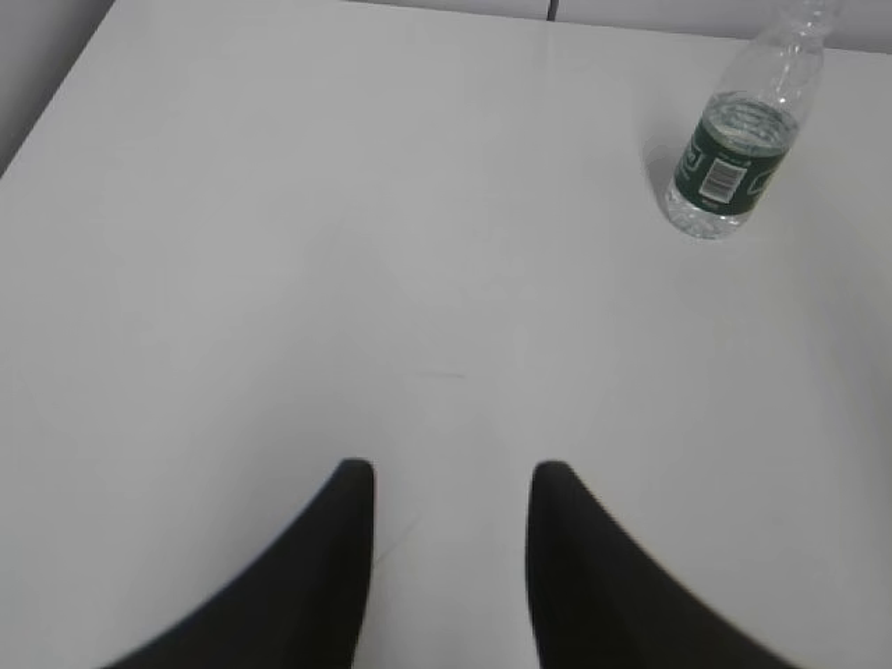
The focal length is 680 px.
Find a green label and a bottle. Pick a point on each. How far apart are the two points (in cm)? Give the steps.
Green label: pixel (722, 180), depth ≈ 45.1 cm
Bottle: pixel (757, 110), depth ≈ 42.5 cm
Offset across the image ≈ 3.9 cm
Depth offset = 45.1 − 42.5 = 2.6 cm
Total distance = √(offset across the image² + depth offset²) = √(3.9² + 2.6²) = 4.7 cm
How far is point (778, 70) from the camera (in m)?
0.411
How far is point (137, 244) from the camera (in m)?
0.445
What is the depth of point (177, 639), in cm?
6.8
